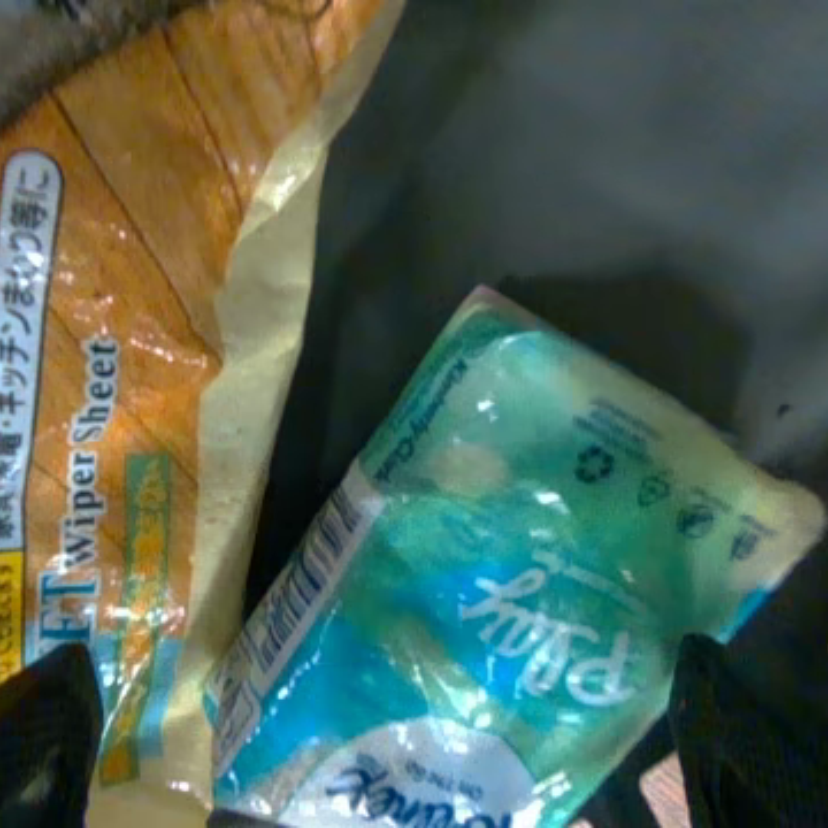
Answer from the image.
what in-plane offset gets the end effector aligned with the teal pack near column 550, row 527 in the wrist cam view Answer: 20 mm right and 20 mm up.
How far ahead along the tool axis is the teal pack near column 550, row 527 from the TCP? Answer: 6 mm.
